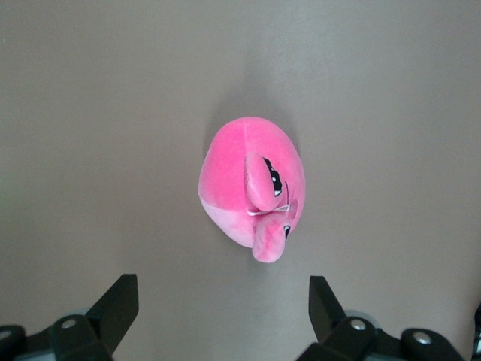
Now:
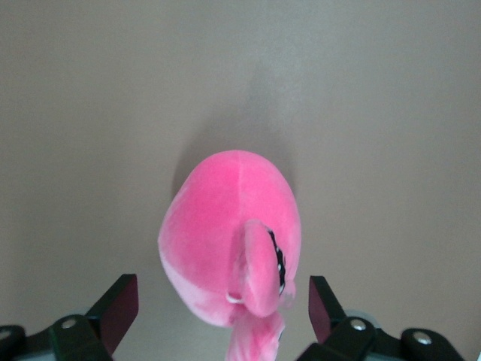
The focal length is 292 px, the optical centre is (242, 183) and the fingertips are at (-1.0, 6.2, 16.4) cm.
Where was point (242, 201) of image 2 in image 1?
[248, 147]
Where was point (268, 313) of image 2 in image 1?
[271, 208]
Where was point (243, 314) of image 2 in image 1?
[260, 221]
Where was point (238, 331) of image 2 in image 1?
[257, 231]
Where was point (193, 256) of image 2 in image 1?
[221, 190]
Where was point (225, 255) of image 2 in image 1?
[241, 184]
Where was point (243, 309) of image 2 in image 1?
[259, 217]
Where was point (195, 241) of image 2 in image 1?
[220, 180]
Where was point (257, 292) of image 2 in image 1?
[256, 189]
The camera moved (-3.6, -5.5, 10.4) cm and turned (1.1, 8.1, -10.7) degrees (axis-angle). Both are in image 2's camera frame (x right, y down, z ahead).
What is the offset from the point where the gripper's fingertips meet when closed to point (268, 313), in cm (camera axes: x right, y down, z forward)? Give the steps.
Match in image 1: (271, 208)
Lens distortion: small
Without the rotation = (271, 208) rotated by (-1.1, -8.1, 10.7) degrees = (224, 215)
Parallax in y = 215 - 313 = -98 px
Pixels from centre = 215 - 183 = 32 px
Depth = (focal length * move down - pixels from centre * move ahead) / parallax = (292 * (-5.5) - 32 * 10.4) / (-98) = (-1606 - 332.8) / (-98) = -1938.8 / (-98) = 19.8 cm
Right of the camera = (x - centre x) * depth / focal length = (268 - 242) * 19.8 / 292 = 1.8 cm
Down from the camera = (y - centre y) * depth / focal length = (313 - 183) * 19.8 / 292 = 8.8 cm
From the fingertips = (right, down, depth) - fingertips = (1.8, 8.8, 19.8) - (-1.0, 6.2, 16.4) = (2.8, 2.6, 3.4) cm
Between the fingers? no
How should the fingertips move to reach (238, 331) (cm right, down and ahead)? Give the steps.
Match in image 1: (257, 231)
Lens distortion: small
Without the rotation = (257, 231) rotated by (-1.1, -8.1, 10.7) degrees = (206, 235)
Parallax in y = 235 - 331 = -96 px
Pixels from centre = 235 - 183 = 52 px
Depth = (focal length * move down - pixels from centre * move ahead) / parallax = (292 * (-5.5) - 52 * 10.4) / (-96) = (-1606 - 540.8) / (-96) = -2146.8 / (-96) = 22.4 cm
Right of the camera = (x - centre x) * depth / focal length = (238 - 242) * 22.4 / 292 = -0.3 cm
Down from the camera = (y - centre y) * depth / focal length = (331 - 183) * 22.4 / 292 = 11.4 cm
From the fingertips = (right, down, depth) - fingertips = (-0.3, 11.4, 22.4) - (-1.0, 6.2, 16.4) = (0.7, 5.2, 6.0) cm
Between the fingers? no
